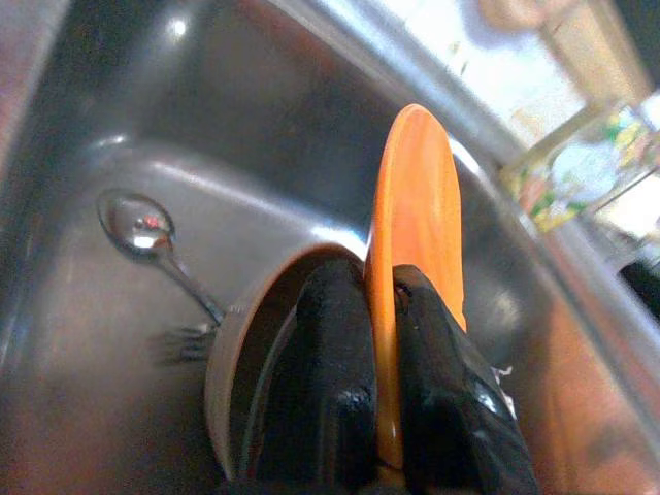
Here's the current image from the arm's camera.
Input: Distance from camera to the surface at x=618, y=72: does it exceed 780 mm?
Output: No
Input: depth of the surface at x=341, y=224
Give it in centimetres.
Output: About 38.7 cm
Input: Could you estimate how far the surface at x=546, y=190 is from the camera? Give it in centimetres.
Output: About 41.0 cm
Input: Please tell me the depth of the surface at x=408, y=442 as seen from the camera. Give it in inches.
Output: About 2.4 in
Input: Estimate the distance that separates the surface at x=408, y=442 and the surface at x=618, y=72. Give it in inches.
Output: About 22.1 in
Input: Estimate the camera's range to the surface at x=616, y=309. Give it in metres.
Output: About 0.426 m
